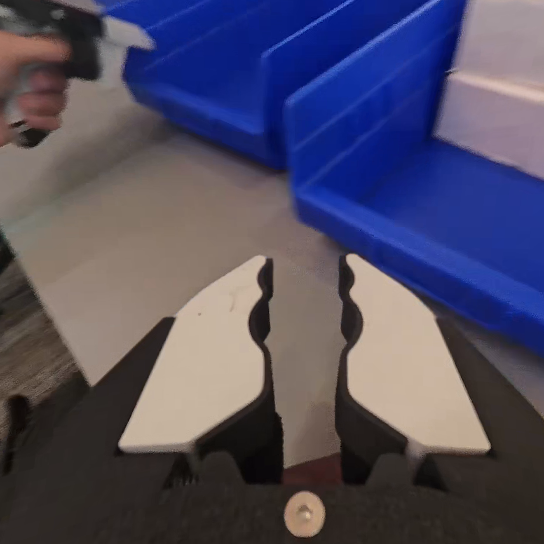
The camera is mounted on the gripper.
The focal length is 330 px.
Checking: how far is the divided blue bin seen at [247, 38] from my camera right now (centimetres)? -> Approx. 43.2cm.
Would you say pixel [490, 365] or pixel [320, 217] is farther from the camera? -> Pixel [320, 217].
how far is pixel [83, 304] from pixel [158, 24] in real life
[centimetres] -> Approx. 29.1cm.
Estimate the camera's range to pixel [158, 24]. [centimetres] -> Approx. 36.0cm.
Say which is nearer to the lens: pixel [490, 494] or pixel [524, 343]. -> Pixel [490, 494].
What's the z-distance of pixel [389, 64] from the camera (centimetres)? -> Approx. 22.0cm.
